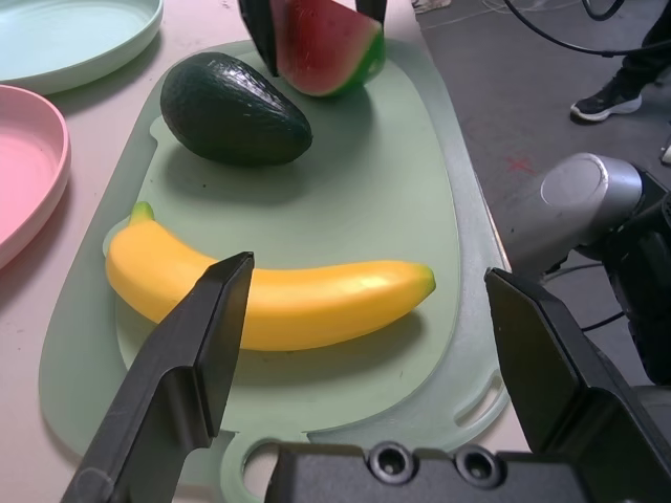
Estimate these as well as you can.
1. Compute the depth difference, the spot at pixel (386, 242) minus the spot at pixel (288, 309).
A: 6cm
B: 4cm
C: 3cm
A
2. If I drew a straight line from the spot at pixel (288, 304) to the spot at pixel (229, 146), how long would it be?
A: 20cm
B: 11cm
B
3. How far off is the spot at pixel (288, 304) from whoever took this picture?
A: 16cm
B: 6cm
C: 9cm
A
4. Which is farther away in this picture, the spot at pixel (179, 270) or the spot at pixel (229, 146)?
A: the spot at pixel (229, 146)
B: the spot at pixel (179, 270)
A
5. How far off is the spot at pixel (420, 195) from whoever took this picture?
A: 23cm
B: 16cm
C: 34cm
A
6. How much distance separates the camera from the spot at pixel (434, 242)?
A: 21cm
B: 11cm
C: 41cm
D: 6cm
A
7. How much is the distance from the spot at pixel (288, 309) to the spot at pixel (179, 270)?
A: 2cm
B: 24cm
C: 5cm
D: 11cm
C
